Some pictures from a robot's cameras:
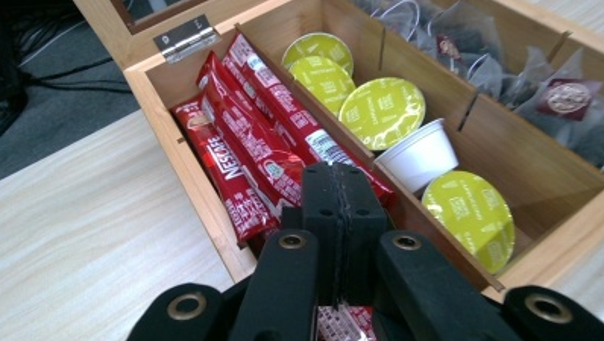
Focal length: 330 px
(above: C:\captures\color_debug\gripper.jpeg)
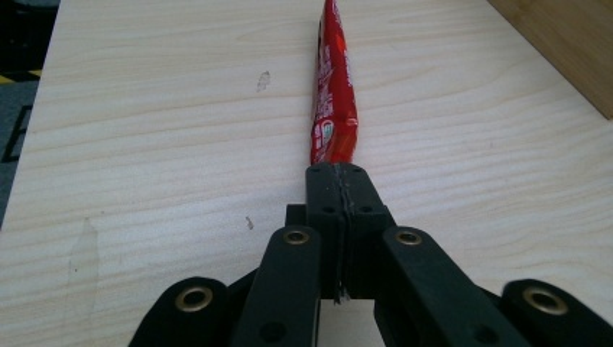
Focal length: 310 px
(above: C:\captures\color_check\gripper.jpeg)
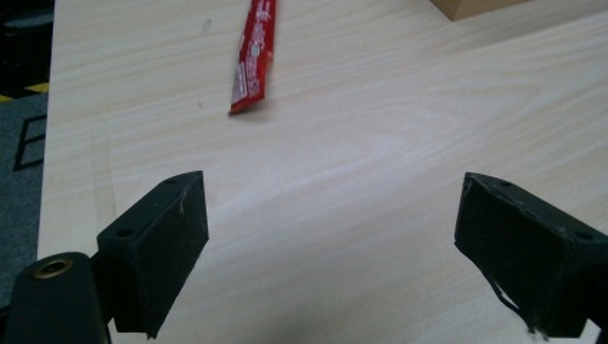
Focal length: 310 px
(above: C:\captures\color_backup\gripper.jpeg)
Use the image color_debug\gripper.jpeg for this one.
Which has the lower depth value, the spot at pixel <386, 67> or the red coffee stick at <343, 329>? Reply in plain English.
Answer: From the camera's viewpoint, the closer of the spot at pixel <386, 67> and the red coffee stick at <343, 329> is the red coffee stick at <343, 329>.
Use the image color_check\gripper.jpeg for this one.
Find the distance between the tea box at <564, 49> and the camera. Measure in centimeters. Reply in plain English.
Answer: The tea box at <564, 49> has a depth from the camera of 18.3 centimetres.
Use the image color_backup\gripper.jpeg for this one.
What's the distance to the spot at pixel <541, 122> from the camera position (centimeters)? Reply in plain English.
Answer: Relative to the camera, the spot at pixel <541, 122> sits at a depth of 18.4 centimetres.
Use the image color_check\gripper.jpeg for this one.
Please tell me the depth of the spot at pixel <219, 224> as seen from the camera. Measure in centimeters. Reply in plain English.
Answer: The distance from the camera to the spot at pixel <219, 224> comes out to 12.2 centimetres.
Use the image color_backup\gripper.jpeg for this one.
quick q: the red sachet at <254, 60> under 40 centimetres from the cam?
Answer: yes
